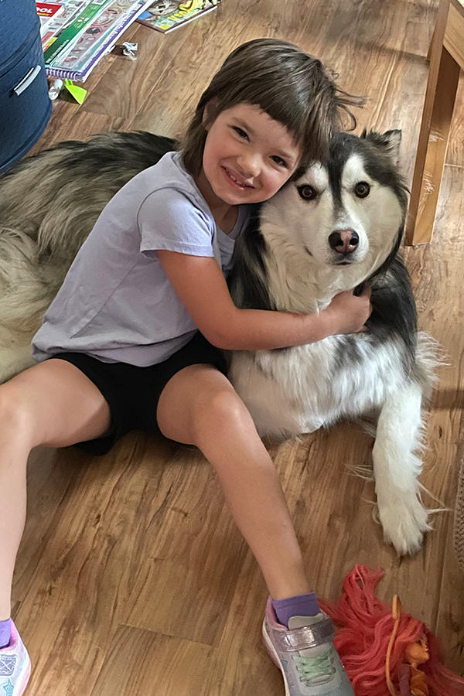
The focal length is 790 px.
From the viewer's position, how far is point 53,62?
8.89 ft

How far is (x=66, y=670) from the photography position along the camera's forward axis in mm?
1318

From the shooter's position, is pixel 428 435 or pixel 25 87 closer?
pixel 428 435

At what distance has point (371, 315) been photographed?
5.21ft

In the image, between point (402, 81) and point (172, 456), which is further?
point (402, 81)

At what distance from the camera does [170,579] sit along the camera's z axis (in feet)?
4.79

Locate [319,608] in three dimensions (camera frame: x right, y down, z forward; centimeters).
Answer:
(15, 44, 133)

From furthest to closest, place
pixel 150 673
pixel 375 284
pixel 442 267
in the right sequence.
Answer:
pixel 442 267, pixel 375 284, pixel 150 673

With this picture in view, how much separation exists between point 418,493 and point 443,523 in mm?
74

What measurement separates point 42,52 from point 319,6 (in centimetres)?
136

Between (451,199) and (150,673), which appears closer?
(150,673)

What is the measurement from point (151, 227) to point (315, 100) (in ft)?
1.14

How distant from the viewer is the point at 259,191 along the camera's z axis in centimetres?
136

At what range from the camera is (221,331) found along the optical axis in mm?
1422

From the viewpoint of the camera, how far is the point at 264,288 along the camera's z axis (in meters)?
1.48

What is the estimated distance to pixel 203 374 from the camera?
5.01 ft

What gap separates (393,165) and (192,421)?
23.6 inches

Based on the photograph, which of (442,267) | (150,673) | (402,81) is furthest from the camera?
(402,81)

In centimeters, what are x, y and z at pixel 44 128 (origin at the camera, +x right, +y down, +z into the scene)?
(-60, -70, 253)

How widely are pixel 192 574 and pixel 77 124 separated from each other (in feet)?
5.52

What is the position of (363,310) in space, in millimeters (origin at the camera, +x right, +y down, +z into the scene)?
(255, -72, 1531)

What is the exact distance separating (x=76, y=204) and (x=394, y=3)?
2.04m

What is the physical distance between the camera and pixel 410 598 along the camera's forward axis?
142 centimetres
